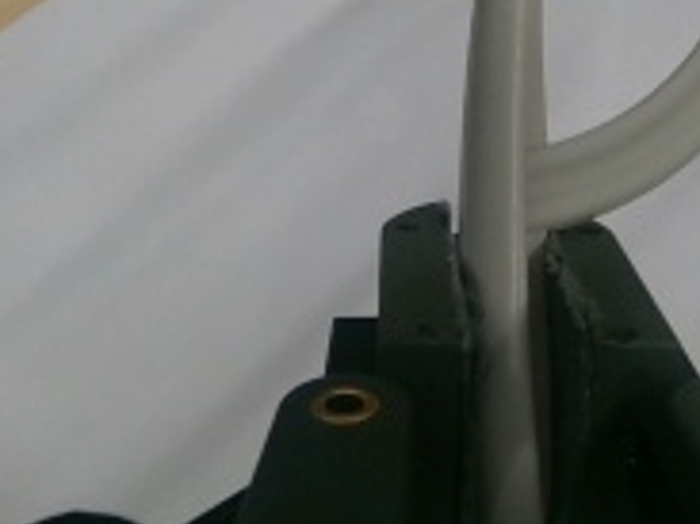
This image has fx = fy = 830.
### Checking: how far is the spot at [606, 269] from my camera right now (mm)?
88 mm.

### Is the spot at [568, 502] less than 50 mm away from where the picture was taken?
No.

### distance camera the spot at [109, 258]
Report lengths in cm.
31.5 cm.

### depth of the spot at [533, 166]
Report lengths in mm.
102 mm.

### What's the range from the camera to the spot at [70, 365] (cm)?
29.8 cm.

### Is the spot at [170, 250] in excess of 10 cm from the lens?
Yes.

